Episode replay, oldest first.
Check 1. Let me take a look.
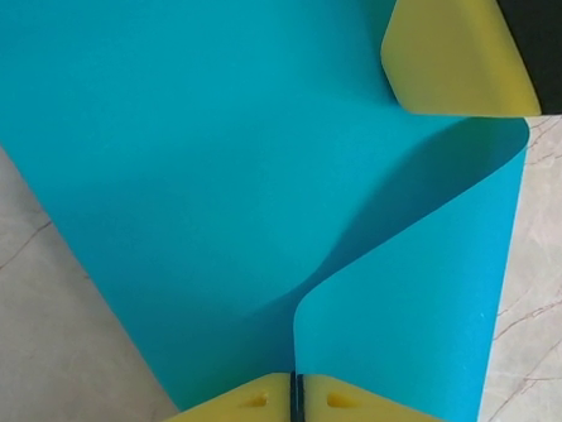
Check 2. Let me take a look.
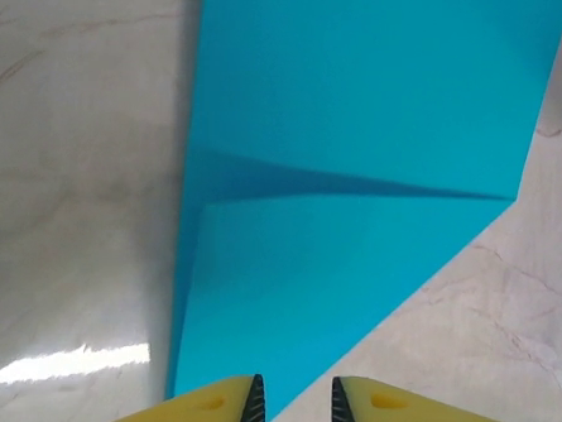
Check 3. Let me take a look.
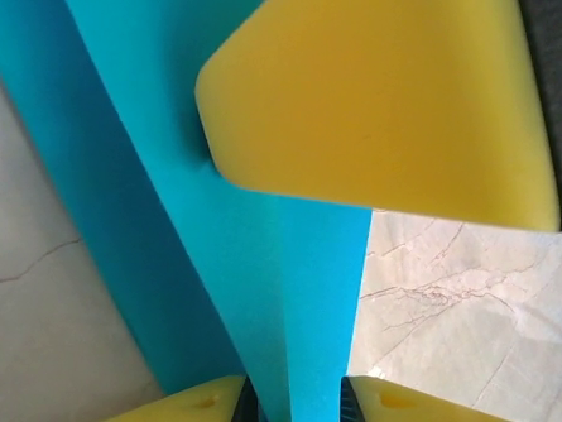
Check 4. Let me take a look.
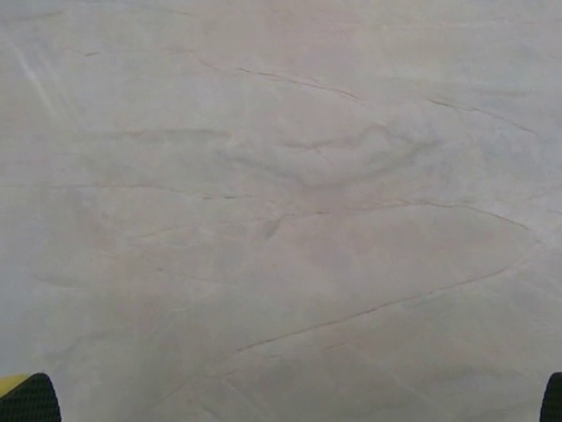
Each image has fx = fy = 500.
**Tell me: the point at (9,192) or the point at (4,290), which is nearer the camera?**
point at (4,290)

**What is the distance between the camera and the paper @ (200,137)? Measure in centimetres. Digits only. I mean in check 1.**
9.4

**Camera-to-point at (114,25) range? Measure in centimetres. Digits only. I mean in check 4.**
31.8

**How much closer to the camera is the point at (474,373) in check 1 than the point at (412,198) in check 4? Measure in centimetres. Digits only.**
9.0

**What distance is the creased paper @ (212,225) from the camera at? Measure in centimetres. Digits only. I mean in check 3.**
8.3

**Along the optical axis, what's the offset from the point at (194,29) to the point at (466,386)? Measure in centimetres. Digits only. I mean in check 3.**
9.8

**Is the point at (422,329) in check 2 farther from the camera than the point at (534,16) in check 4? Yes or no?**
No

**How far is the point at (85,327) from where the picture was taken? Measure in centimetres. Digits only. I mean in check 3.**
7.9

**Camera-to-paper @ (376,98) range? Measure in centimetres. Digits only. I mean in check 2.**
14.9

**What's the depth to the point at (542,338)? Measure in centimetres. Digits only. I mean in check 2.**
22.7

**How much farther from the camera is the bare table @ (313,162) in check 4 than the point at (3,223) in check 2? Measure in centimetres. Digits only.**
11.8

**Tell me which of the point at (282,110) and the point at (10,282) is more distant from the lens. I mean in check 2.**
point at (282,110)

